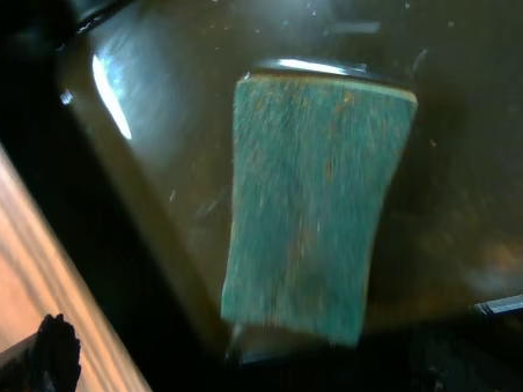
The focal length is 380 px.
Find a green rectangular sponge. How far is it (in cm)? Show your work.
Location: (318, 208)
Opposite edges: (285, 329), (331, 62)
Span in pixels = √((331 - 285)² + (329 - 62)²) = 271 px
Real span ≈ 10.6 cm
Distance = focal length × real span / span in pixels = 380 × 10.6 / 271 = 14.9 cm
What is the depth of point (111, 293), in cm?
17.7
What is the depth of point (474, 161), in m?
0.142
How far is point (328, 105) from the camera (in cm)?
12.3
